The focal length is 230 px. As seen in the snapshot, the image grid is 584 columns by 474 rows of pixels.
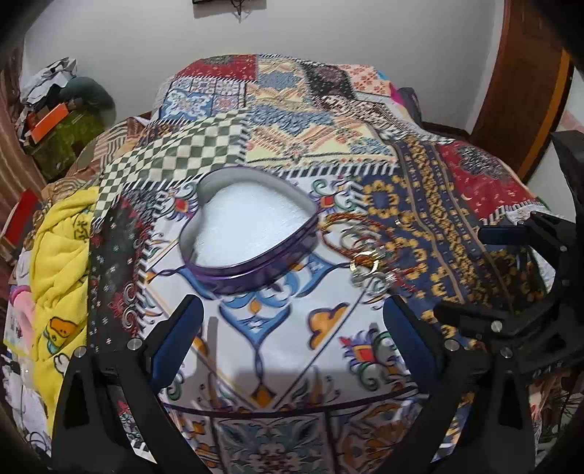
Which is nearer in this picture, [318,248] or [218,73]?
[318,248]

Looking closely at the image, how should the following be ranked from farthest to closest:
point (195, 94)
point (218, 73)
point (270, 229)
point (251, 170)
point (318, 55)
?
1. point (318, 55)
2. point (218, 73)
3. point (195, 94)
4. point (251, 170)
5. point (270, 229)

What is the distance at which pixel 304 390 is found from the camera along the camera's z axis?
4.07 inches

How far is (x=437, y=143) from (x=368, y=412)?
0.339m

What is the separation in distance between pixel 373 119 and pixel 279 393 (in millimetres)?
587

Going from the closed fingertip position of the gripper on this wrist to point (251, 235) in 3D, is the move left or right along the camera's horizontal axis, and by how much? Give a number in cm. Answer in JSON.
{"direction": "left", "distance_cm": 2.9}

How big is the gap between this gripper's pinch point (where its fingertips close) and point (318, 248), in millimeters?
57

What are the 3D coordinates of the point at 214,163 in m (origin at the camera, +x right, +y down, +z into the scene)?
(-0.085, -0.078, 0.223)

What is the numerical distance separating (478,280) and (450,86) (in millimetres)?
1977

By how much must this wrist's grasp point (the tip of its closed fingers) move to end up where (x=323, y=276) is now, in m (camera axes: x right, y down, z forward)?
(0.023, -0.005, 0.032)

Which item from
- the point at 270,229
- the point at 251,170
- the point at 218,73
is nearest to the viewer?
the point at 270,229

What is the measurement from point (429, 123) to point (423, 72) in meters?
0.499

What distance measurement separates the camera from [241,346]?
0.121m

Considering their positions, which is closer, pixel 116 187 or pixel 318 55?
pixel 116 187

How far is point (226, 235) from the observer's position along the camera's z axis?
156 mm

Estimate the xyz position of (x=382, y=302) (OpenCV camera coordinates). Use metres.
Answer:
(0.065, 0.050, 0.151)

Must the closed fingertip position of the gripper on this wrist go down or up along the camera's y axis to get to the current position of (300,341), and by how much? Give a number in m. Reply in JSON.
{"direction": "down", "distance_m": 0.031}

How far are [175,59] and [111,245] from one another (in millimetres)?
1411

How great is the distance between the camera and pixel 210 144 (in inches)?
9.18

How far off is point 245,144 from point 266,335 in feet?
0.671

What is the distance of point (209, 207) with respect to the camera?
17.4 centimetres

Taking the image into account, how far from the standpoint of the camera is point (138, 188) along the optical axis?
0.195 metres

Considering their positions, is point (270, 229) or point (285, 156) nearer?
point (270, 229)

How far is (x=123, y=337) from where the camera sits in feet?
0.456

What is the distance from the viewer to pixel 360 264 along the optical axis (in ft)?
0.559

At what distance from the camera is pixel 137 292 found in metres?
0.150

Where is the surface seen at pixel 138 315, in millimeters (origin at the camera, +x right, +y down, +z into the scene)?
(-124, 65, 140)
